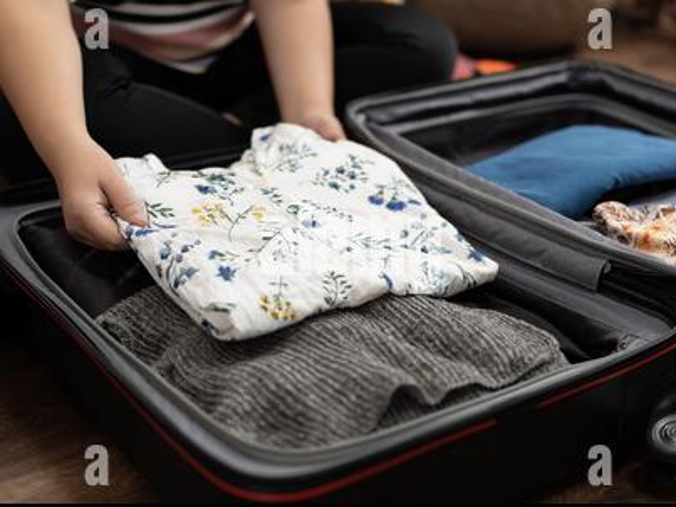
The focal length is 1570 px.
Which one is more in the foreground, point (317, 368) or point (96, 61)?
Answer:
Point (317, 368)
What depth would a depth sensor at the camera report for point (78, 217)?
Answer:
Approx. 1.23 meters
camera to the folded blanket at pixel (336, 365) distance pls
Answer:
Approx. 1.08 meters
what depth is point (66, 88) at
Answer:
Approx. 1.29 meters
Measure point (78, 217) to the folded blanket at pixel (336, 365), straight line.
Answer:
Approx. 0.27 meters
